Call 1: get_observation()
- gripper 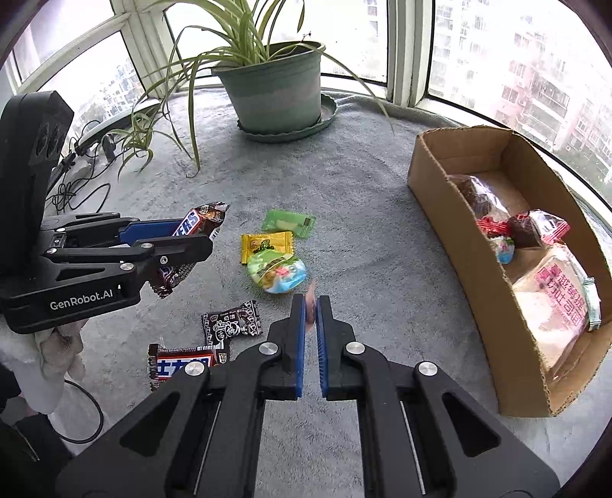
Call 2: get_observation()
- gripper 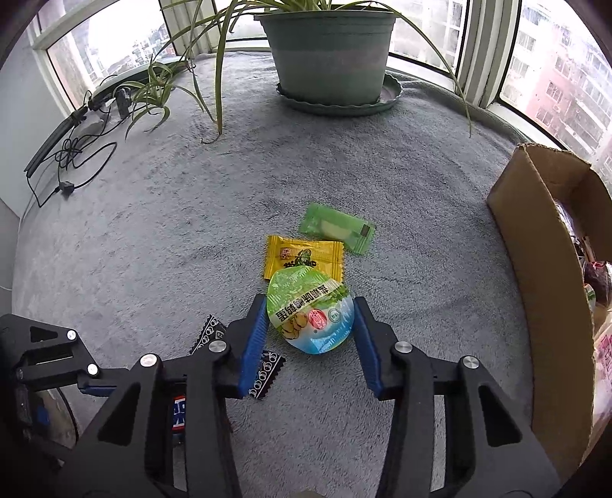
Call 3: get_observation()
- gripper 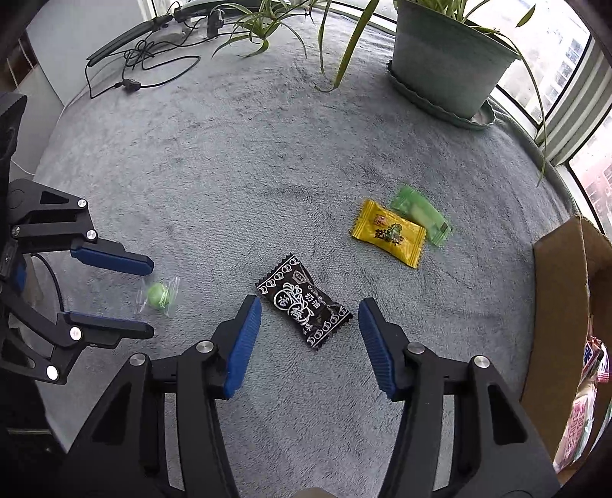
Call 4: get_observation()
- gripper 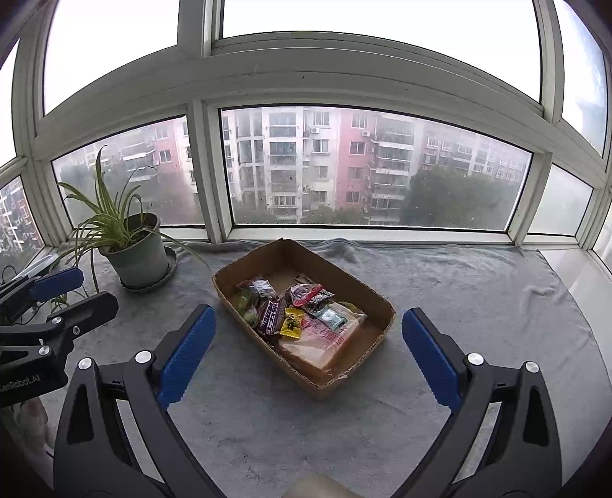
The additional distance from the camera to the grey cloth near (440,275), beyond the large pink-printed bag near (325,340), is 16.9 cm.
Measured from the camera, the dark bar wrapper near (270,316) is 33.8 cm away.
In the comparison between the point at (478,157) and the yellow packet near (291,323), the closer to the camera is the yellow packet near (291,323).
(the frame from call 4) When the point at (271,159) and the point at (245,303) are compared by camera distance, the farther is the point at (271,159).
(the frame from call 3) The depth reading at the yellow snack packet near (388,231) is 13.9 cm.
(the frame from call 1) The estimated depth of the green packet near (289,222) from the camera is 21.8 cm.
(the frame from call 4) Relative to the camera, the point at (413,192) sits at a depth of 51.6 cm.
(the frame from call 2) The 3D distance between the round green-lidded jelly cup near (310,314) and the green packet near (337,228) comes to 6.3 cm.
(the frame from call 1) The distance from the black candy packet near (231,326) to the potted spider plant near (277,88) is 25.1 cm.
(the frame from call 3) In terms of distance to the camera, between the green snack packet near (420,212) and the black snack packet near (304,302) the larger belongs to the green snack packet.
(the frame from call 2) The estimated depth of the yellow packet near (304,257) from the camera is 13.6 cm.
